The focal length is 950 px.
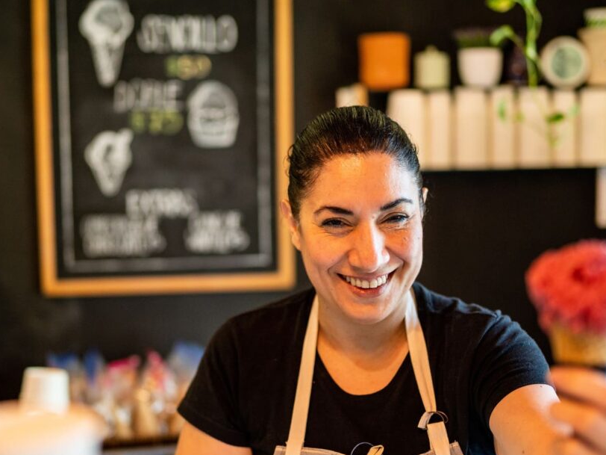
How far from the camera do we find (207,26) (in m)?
3.29

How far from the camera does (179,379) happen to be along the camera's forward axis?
302cm

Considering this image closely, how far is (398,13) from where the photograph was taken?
3454 mm

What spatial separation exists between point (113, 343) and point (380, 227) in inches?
77.6

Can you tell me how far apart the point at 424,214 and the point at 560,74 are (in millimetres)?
1893

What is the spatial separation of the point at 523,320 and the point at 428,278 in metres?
0.39

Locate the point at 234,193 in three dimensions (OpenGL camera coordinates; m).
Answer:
(-0.24, 0.12, -3.36)

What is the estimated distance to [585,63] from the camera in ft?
11.2

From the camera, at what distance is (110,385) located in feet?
9.47

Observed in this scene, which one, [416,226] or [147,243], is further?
[147,243]

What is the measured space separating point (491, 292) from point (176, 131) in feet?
4.30

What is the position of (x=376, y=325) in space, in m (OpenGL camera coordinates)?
(0.13, -0.17, -1.68)

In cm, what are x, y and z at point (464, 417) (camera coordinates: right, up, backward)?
(27, -32, -161)

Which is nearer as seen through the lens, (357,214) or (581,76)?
(357,214)

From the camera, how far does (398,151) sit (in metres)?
1.63

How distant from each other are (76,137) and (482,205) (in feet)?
4.91

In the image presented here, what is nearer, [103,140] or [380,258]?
[380,258]

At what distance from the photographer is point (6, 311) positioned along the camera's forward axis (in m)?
3.26

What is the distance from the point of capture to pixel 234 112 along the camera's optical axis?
3333 millimetres

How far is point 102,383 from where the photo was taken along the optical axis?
2903mm

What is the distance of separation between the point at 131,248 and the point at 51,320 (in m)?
0.38
